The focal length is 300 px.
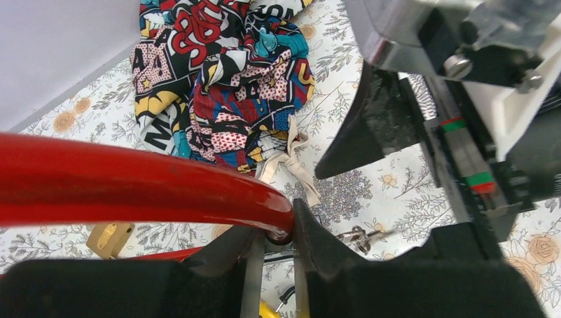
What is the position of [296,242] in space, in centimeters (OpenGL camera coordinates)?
(0.6, -2.8, -10.2)

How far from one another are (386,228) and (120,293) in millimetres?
352

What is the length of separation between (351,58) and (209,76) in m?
0.212

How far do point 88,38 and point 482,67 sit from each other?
0.588 metres

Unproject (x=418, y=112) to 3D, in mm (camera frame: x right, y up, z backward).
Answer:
(84, 28, -181)

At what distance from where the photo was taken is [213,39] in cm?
43.6

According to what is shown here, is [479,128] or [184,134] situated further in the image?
[184,134]

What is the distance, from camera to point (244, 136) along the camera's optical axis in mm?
343

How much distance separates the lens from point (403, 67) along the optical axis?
0.085 metres

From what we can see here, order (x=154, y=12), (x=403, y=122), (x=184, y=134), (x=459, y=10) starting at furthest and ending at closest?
(x=154, y=12) → (x=184, y=134) → (x=403, y=122) → (x=459, y=10)

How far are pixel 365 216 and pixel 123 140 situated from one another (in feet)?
1.229

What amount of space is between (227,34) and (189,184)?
42.5 cm

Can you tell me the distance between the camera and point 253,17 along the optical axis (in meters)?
0.428

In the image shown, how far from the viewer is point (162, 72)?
1.305 feet

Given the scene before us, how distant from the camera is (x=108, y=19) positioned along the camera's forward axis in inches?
19.62

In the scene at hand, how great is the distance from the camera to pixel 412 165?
36.6 centimetres

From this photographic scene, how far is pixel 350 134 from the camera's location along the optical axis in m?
0.198

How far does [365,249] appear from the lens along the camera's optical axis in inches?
13.54

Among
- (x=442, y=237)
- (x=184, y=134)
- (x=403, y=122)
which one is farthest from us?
(x=184, y=134)

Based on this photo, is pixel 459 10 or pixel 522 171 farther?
pixel 522 171

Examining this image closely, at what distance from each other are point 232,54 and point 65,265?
0.346 metres

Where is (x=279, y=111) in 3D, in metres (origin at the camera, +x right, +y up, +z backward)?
(-0.001, 0.060, -0.383)

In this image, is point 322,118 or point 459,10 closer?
point 459,10
